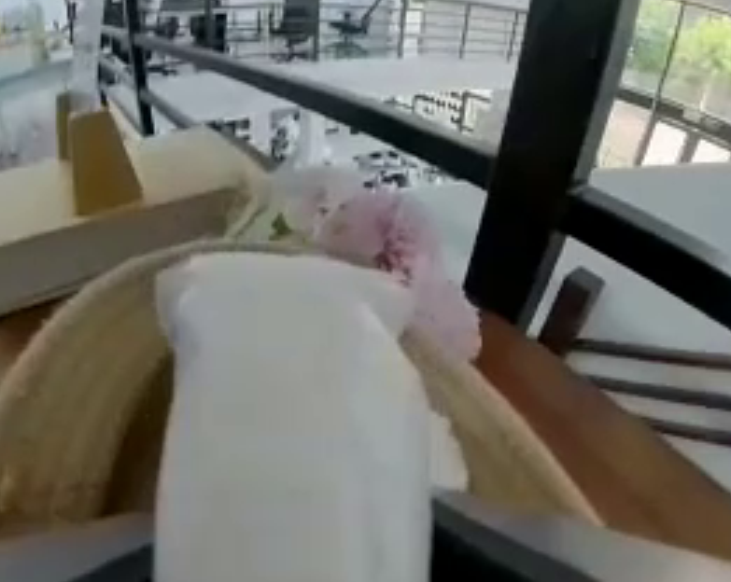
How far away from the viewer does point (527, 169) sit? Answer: Approximately 256mm.
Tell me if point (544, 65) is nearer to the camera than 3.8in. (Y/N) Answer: N
